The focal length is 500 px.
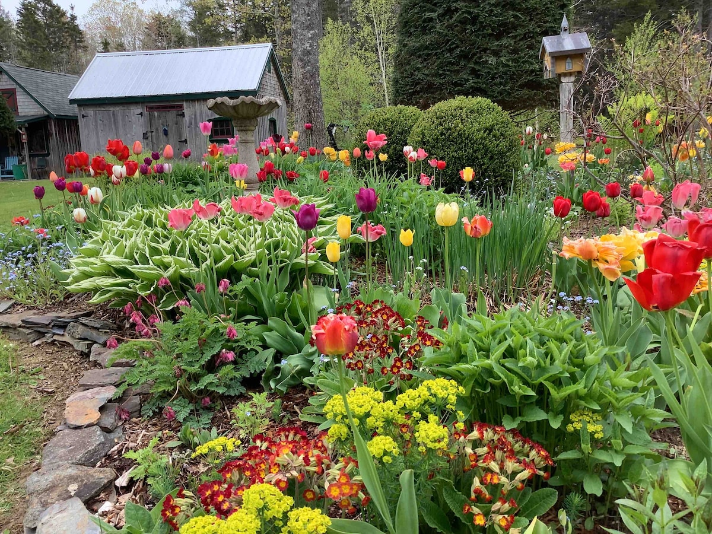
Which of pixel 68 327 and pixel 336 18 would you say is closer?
pixel 68 327

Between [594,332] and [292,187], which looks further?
[292,187]

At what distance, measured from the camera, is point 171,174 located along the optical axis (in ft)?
20.9

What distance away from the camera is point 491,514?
1.26 metres

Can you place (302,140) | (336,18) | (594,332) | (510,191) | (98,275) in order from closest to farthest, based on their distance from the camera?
(594,332)
(98,275)
(510,191)
(302,140)
(336,18)

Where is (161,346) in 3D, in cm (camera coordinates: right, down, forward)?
(-103, 42, 267)

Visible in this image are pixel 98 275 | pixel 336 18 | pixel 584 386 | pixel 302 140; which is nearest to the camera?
pixel 584 386

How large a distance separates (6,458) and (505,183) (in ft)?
17.5

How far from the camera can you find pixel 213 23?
29.5m

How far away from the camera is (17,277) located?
13.7ft

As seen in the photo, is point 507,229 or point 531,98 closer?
point 507,229

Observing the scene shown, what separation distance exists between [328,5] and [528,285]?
31109 millimetres

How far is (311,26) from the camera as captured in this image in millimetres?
9711

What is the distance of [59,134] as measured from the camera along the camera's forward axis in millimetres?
22750

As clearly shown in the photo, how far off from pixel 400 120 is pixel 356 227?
13.4 feet

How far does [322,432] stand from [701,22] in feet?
102

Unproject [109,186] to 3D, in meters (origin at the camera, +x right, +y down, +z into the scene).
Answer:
(-2.80, -0.91, 5.71)

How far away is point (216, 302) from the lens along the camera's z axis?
2.79 m

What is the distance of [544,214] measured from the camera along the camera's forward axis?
3506mm

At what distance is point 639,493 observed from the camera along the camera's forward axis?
1.39m

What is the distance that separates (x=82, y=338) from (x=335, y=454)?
238 cm

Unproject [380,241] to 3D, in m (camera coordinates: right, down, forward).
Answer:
(0.20, -0.21, 4.17)

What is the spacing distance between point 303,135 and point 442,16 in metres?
4.20
